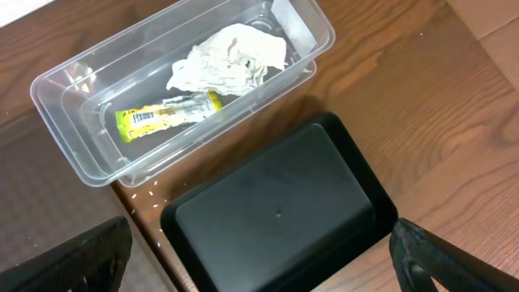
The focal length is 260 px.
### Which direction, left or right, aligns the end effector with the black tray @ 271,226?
right

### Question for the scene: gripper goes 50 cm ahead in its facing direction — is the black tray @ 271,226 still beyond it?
No

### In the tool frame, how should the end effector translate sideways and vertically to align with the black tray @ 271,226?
Right 1.8 cm, then down 18.7 cm

